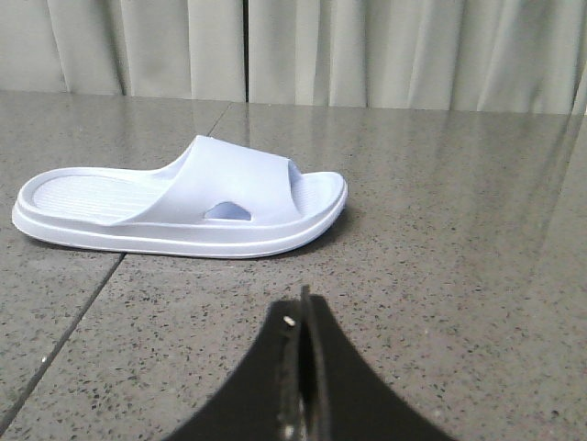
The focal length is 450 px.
the spot at pixel 518,190 distance from lens: 16.8 in
the spot at pixel 537,409 depth estimate: 7.8 in
further back: the spot at pixel 100,390 or the spot at pixel 132,76: the spot at pixel 132,76
the spot at pixel 87,49 camera depth: 27.7 in
the spot at pixel 292,99 depth from viewpoint: 28.7 in
range to the spot at pixel 481,29: 26.5 in
the spot at pixel 481,29 distance from the spot at pixel 100,390: 27.2 in
the spot at pixel 292,99 → the spot at pixel 518,190 length: 15.8 in
